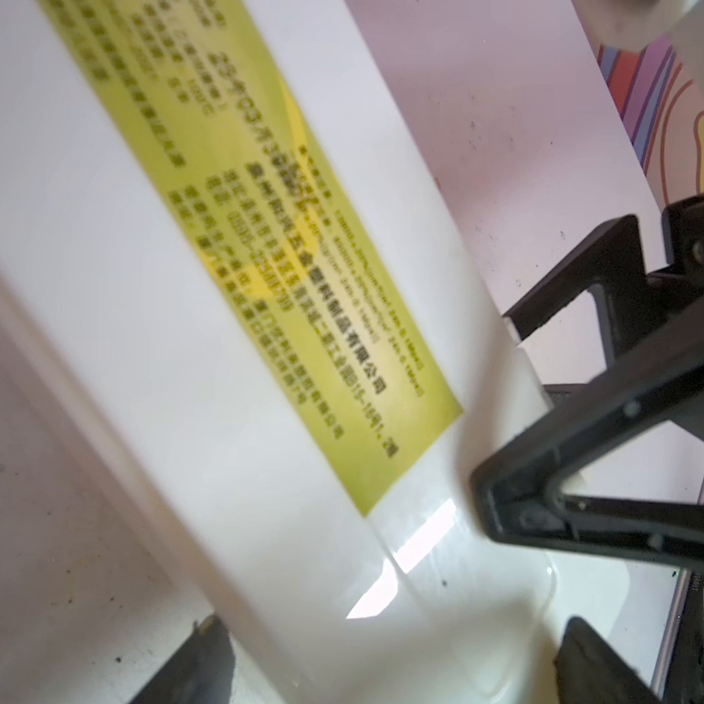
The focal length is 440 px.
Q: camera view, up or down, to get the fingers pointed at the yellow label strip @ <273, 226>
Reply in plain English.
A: Up, as the camera sees it.
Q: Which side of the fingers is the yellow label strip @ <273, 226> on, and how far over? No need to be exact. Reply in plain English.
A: That's 2 cm to the left.
